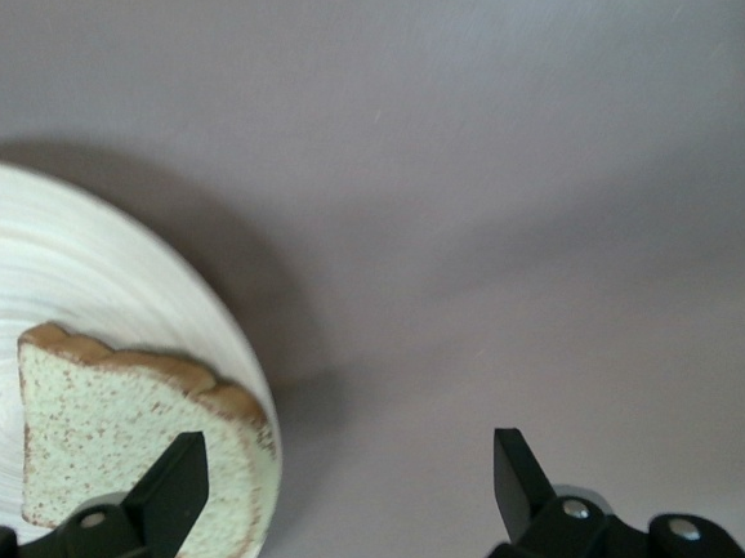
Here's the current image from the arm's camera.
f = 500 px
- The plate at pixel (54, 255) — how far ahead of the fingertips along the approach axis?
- Something like 89 mm.
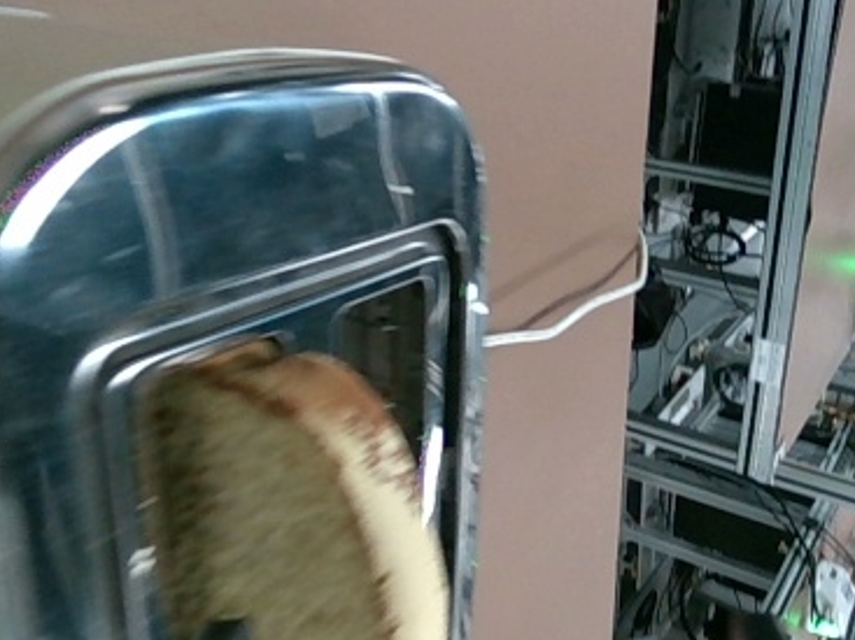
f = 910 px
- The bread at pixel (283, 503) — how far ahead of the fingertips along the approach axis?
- Something like 18 mm.
